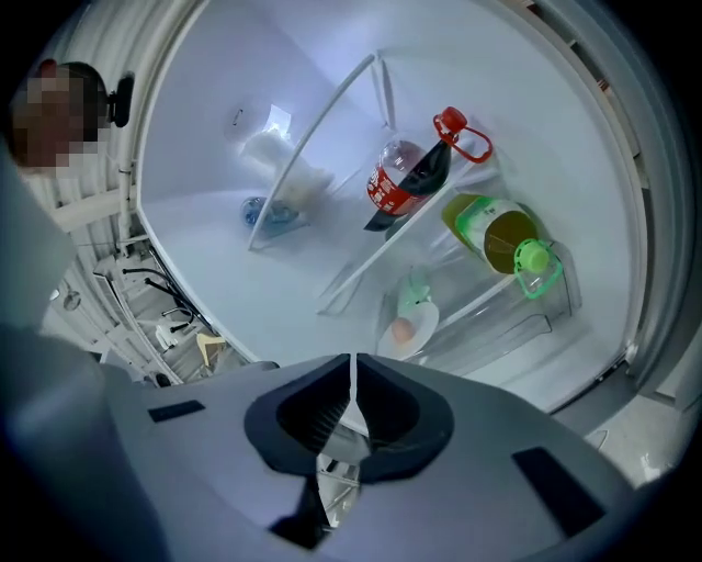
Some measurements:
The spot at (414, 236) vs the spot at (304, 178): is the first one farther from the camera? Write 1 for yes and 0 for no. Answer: 1
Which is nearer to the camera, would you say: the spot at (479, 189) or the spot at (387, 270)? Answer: the spot at (479, 189)
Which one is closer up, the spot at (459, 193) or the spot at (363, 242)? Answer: the spot at (459, 193)
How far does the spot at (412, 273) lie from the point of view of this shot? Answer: 46 centimetres
